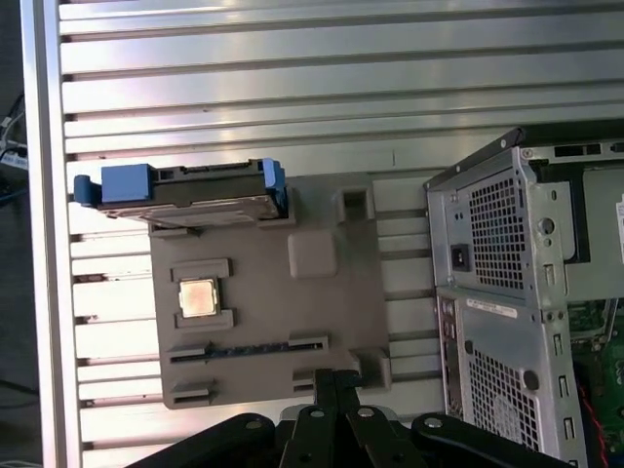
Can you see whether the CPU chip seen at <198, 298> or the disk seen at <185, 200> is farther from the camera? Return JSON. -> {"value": "CPU chip"}
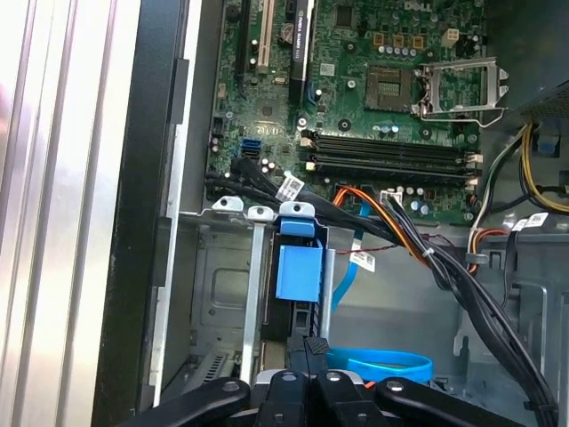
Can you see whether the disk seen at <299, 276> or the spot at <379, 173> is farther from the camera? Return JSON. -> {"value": "spot at <379, 173>"}
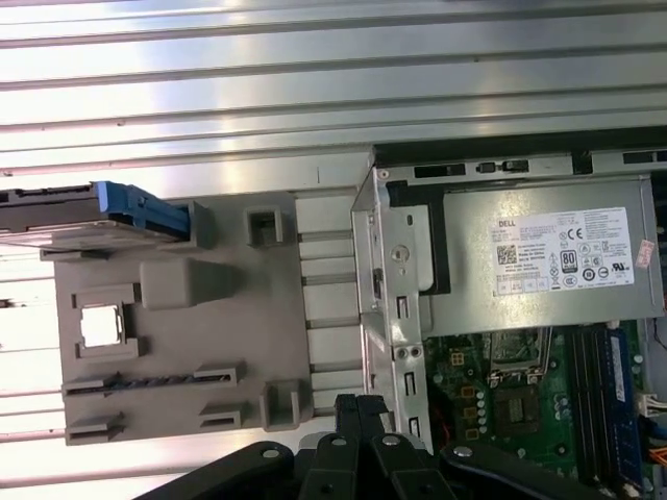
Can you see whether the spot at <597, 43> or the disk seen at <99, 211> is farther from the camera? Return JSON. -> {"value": "spot at <597, 43>"}
